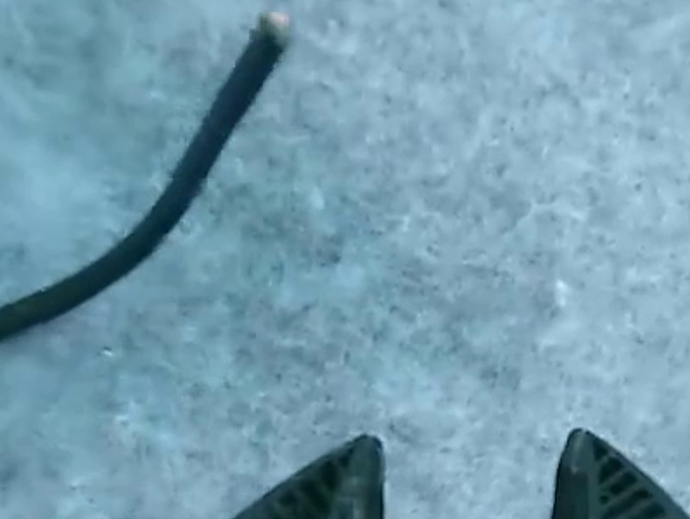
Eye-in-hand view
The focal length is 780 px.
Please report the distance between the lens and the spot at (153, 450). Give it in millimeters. It's 141 millimeters away.
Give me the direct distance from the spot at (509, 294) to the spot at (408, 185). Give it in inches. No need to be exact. ~1 inch
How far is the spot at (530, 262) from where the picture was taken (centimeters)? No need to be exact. 14 centimeters, roughly.
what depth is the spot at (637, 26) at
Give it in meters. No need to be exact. That's 0.14 meters.
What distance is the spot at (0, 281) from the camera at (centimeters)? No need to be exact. Looks like 14 centimeters.
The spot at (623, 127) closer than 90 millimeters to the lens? No
